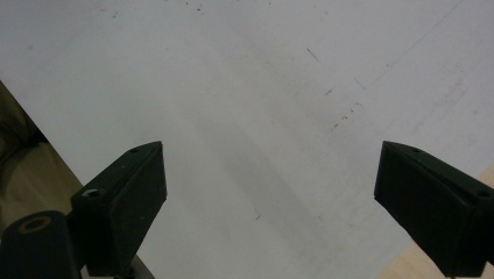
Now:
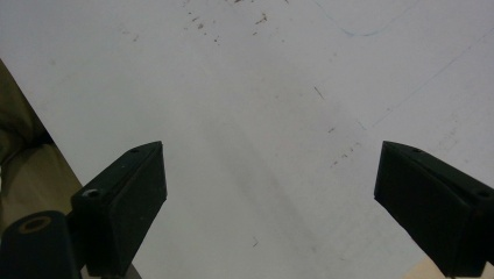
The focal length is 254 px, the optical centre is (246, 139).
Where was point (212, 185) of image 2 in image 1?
[207, 159]
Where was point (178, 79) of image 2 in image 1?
[163, 53]
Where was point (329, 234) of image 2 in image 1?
[334, 200]
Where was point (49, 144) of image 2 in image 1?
[44, 142]
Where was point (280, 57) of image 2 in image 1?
[268, 21]
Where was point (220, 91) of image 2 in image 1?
[208, 61]
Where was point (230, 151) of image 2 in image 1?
[223, 123]
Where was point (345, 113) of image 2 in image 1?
[342, 73]
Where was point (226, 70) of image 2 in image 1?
[212, 39]
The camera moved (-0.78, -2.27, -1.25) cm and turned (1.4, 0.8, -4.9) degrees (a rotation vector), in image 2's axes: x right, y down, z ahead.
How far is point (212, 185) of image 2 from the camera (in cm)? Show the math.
Match in image 1: (207, 159)
Lens distortion: small
With the camera's turn undone = (207, 159) rotated by (-1.4, -0.8, 4.9) degrees = (201, 162)
Disparity in y = 162 - 185 = -23 px
Pixels from centre = 162 - 139 = 23 px
Depth = (focal length * move down - pixels from centre * move ahead) / disparity = (254 * (-2.27) - 23 * (-1.25)) / (-23) = (-576.58 - (-28.75)) / (-23) = -547.83 / (-23) = 23.8 cm
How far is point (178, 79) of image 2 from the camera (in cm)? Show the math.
Match in image 1: (163, 53)
Lens distortion: small
With the camera's turn undone = (163, 53) rotated by (-1.4, -0.8, 4.9) degrees = (167, 53)
Disparity in y = 53 - 79 = -26 px
Pixels from centre = 53 - 139 = -86 px
Depth = (focal length * move down - pixels from centre * move ahead) / disparity = (254 * (-2.27) - (-86) * (-1.25)) / (-26) = (-576.58 - 107.5) / (-26) = -684.08 / (-26) = 26.3 cm
